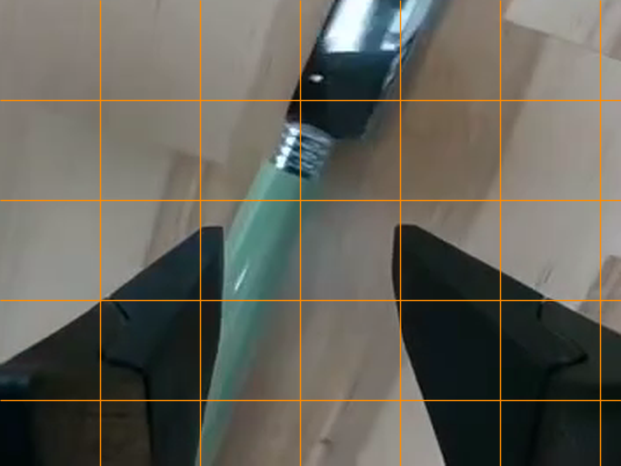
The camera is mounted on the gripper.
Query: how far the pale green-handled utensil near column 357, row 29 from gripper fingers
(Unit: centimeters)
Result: My estimate: 4.6 cm.
